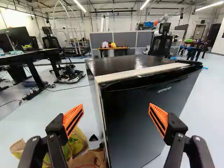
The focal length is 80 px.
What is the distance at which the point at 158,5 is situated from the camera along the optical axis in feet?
18.623

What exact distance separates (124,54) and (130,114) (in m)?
3.042

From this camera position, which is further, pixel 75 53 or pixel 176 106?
pixel 75 53

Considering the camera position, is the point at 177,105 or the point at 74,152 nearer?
the point at 177,105

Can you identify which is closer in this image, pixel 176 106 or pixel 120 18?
pixel 176 106

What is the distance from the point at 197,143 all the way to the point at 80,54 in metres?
5.574

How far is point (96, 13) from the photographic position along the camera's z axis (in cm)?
520.1

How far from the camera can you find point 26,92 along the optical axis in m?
1.674

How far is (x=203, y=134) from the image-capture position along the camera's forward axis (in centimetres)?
85.8

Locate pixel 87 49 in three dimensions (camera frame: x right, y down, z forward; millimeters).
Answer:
(-1743, -2338, 5150)

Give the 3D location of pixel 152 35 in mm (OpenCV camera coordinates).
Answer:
(1001, -1412, 2229)

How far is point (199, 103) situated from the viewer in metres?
1.287

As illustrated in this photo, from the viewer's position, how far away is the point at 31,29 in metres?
4.966

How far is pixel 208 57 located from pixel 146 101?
658.3 cm

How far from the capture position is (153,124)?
1.288 ft

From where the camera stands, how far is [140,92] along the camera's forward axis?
0.256 metres

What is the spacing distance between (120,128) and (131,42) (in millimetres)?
3160
